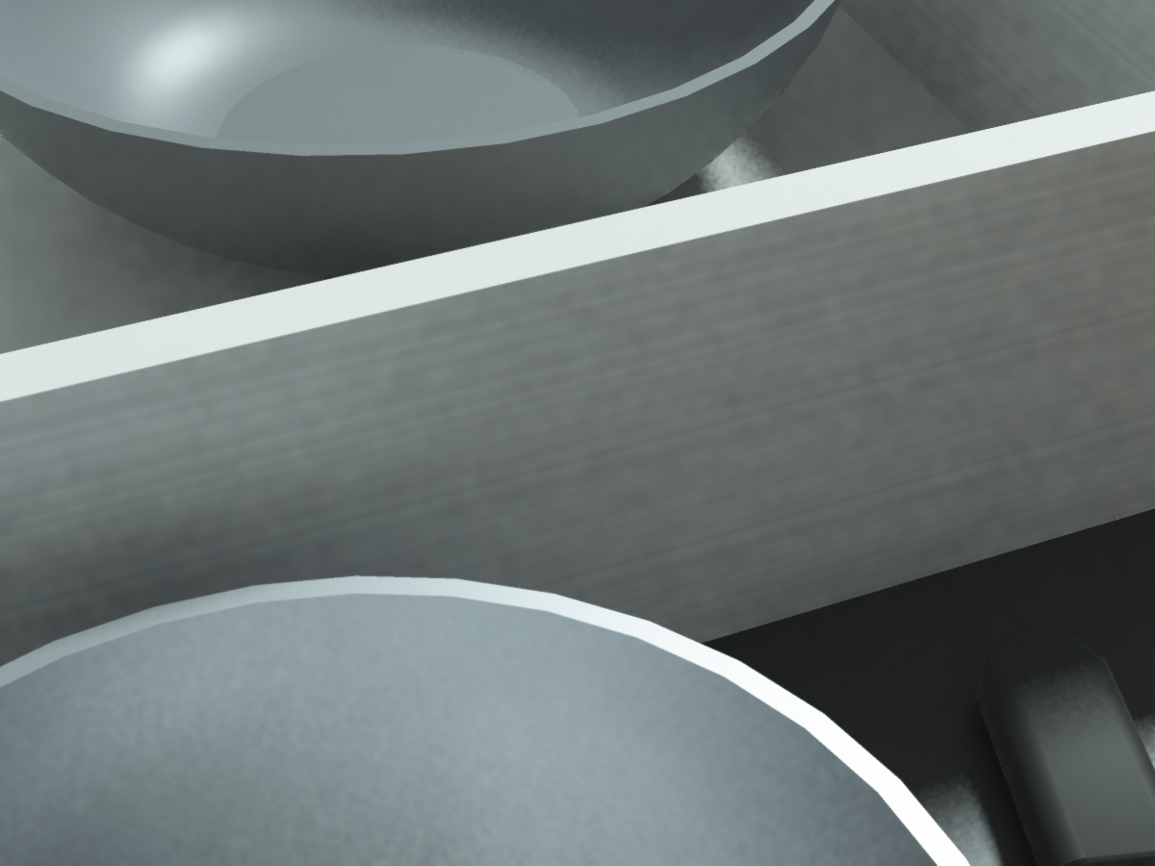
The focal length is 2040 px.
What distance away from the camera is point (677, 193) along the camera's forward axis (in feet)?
1.31

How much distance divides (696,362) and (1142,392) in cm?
8.1

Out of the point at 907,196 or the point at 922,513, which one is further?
the point at 922,513

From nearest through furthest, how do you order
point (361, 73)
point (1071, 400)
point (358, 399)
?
point (358, 399)
point (1071, 400)
point (361, 73)

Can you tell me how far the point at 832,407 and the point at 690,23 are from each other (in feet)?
0.50

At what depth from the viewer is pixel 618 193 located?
33.7 centimetres

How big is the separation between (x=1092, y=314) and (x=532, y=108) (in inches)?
6.05

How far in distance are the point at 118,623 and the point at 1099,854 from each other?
0.422ft

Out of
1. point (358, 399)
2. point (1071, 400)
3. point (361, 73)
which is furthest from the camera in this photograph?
point (361, 73)

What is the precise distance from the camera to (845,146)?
41.2 centimetres

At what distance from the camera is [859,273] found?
27.5 centimetres

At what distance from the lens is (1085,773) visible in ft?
0.90

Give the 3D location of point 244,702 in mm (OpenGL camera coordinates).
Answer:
(-41, -33, -248)

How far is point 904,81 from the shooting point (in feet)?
1.42

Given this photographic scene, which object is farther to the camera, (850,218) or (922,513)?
(922,513)

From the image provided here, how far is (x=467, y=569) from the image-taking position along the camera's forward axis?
280 millimetres

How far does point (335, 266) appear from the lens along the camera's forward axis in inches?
13.46

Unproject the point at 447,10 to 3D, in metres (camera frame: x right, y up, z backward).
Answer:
(-0.028, 0.092, -0.444)

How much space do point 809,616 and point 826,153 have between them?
12.9 cm

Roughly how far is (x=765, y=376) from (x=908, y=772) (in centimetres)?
6.1

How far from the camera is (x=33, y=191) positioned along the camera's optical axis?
15.76 inches

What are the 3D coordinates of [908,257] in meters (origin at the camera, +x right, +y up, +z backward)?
(0.045, 0.024, -0.276)
